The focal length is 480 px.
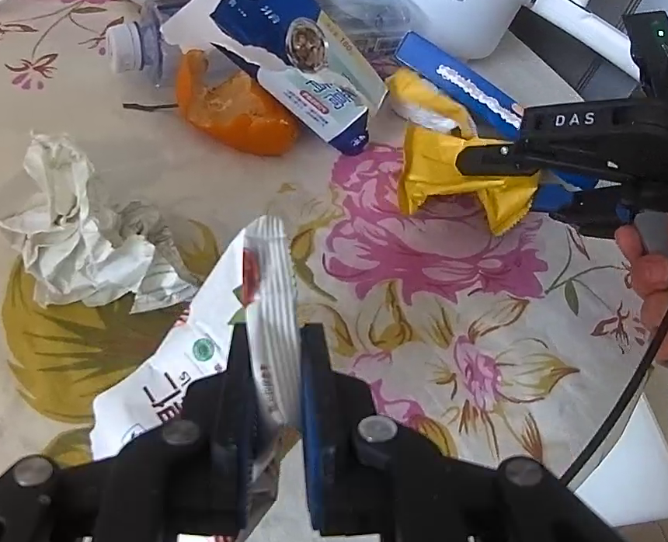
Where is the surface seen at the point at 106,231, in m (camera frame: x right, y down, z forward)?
(-0.087, -0.014, 0.168)

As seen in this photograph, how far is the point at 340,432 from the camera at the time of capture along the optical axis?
0.084 meters

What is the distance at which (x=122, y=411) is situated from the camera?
0.130 metres

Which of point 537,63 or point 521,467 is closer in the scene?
point 521,467

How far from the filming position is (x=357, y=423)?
84 mm

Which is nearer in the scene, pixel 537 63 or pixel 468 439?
pixel 468 439

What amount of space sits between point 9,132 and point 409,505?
11.04 inches

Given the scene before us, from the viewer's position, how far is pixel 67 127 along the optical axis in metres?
0.241

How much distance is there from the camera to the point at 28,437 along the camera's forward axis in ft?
0.513

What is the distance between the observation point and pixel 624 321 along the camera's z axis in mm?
303

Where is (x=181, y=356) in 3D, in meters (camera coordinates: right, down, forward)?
(-0.043, 0.025, 0.131)

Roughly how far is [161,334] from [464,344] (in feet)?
0.514

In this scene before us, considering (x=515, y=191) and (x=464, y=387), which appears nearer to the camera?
(x=464, y=387)

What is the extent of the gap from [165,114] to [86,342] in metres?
0.155

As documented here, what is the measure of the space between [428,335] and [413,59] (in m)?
0.192

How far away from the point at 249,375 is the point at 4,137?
0.761 feet

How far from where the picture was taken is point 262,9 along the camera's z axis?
0.688 feet

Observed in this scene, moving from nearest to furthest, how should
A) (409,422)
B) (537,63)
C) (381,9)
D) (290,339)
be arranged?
(290,339) → (409,422) → (381,9) → (537,63)

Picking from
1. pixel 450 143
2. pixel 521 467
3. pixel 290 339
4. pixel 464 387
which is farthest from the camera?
pixel 450 143

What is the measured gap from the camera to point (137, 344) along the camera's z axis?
19.5cm

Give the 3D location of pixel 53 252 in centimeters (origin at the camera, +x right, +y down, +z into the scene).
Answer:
(-11.7, -0.5, 17.6)

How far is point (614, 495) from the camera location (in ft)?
1.245

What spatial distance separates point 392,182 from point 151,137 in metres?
0.152
